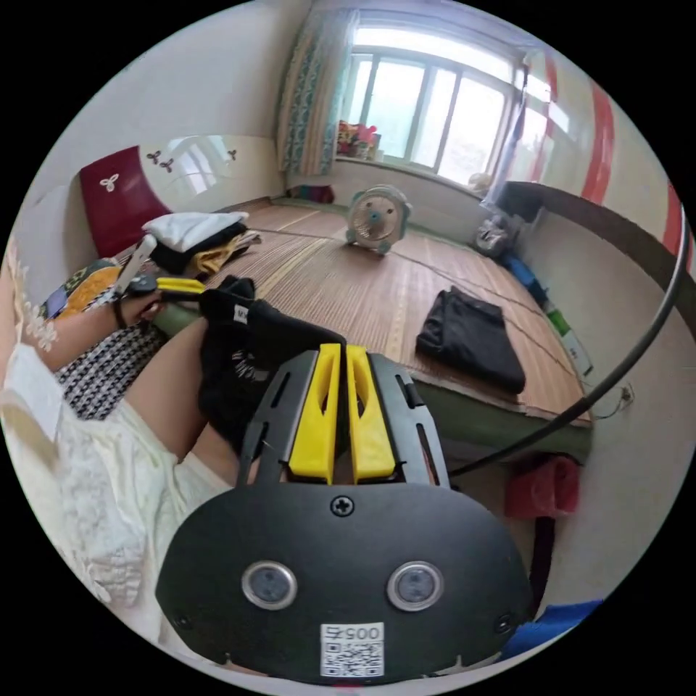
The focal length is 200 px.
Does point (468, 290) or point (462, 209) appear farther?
point (462, 209)

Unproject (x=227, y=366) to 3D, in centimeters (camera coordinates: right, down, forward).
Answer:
(-27.5, 3.2, 40.2)

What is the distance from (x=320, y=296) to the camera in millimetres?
735

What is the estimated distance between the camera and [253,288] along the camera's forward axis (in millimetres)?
611

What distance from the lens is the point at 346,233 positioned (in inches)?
43.26

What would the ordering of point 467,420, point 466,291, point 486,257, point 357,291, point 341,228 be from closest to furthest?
point 467,420, point 357,291, point 466,291, point 341,228, point 486,257

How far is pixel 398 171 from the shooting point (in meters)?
1.595

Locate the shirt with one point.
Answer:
(247, 348)

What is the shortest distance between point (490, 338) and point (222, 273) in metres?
1.147

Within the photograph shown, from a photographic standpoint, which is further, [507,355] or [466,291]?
[466,291]

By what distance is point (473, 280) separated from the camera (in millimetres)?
1124

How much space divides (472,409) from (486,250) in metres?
1.908

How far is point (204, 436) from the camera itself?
0.336 metres

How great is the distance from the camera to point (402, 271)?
0.990 metres

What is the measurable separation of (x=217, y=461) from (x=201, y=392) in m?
0.140

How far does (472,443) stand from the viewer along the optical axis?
1.926 ft

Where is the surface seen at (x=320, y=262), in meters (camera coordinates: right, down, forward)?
(-0.148, -0.426, 0.910)

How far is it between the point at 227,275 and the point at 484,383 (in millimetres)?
1019
